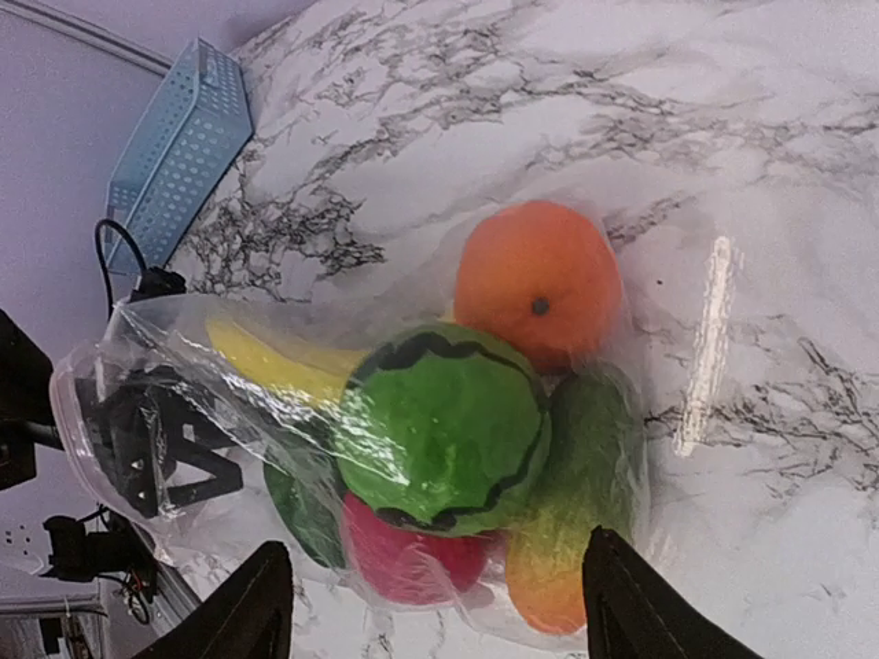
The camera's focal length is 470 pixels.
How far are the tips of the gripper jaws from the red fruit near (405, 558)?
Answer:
Roughly 3.9 inches
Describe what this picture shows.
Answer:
A clear plastic bag holding colourful fruit-like items lies on a marble-patterned surface, with black gripper fingers at the bottom edge, a blue perforated basket and other black robotic parts nearby.
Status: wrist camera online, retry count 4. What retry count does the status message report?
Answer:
The reported retry count is 4.
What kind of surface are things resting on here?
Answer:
They are resting on a white surface with grey marble-style veins.
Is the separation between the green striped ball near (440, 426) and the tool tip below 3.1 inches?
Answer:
Yes
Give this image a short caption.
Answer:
Bag of colourful produce before a gripper
